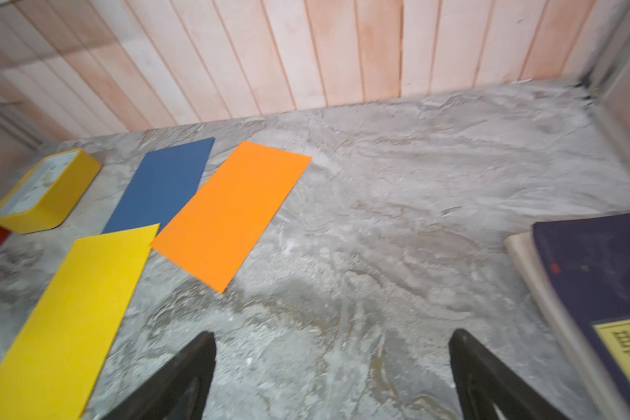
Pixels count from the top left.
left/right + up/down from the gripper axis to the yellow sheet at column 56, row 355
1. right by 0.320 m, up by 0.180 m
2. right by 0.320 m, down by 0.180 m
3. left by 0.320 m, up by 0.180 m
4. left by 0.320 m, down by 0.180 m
4
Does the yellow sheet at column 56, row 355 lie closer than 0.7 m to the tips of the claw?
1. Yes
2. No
1
